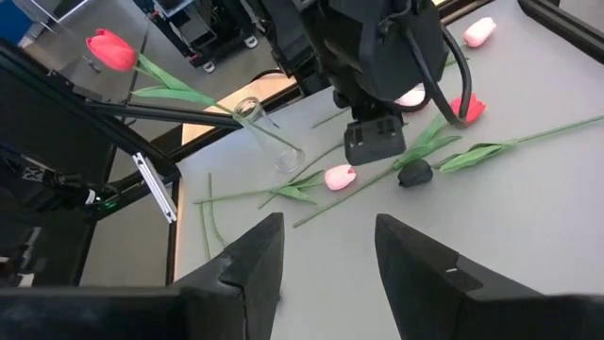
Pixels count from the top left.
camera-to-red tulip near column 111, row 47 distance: 12.8 inches.
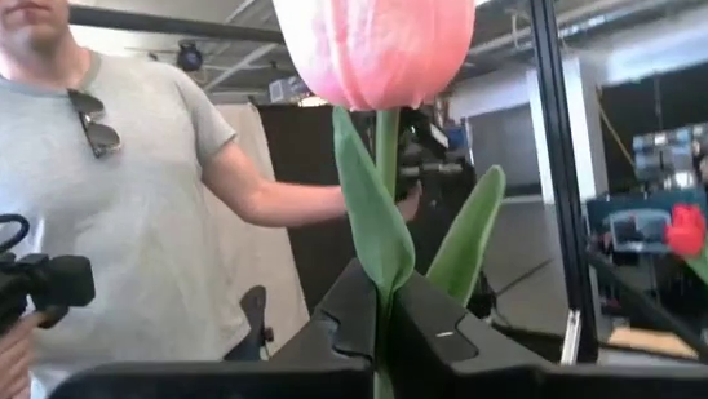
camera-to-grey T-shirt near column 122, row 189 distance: 23.6 inches.
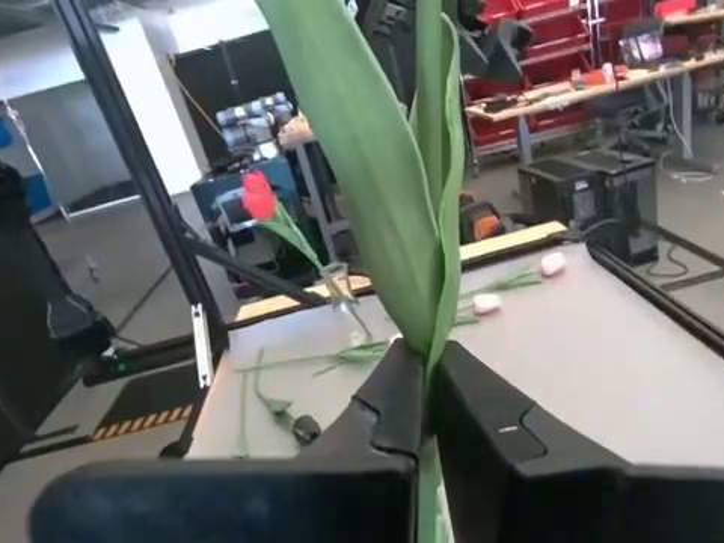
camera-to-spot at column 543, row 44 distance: 155.7 inches.
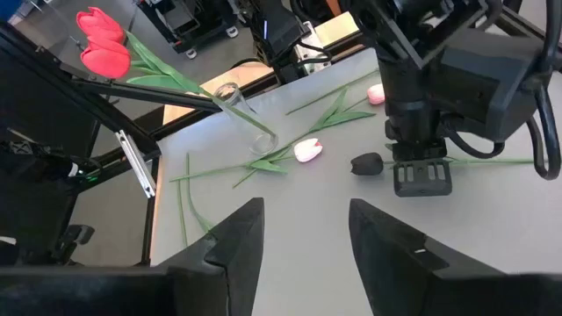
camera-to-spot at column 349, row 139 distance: 18.8 inches.
